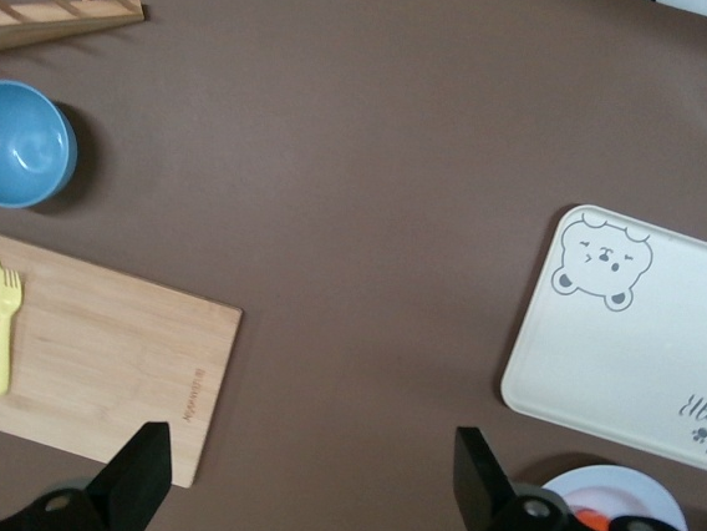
* **viewer distance to pixel <519, 383>:** 23 inches
* **pixel <299, 163> camera distance:** 23 inches
* **range to pixel <87, 284>:** 22 inches
* **sensor-to-pixel <335, 23> distance:** 22 inches
* **pixel <420, 392> observed depth:** 24 inches
